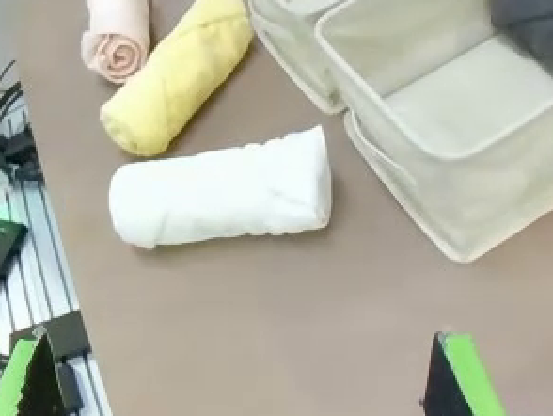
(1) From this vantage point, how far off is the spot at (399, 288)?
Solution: 59.5 cm
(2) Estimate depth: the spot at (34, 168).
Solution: 102.1 cm
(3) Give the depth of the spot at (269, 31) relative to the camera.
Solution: 74.5 cm
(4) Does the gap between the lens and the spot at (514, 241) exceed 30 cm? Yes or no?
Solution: yes
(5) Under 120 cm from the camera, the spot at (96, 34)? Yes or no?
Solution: yes
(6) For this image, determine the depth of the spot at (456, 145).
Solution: 65.3 cm
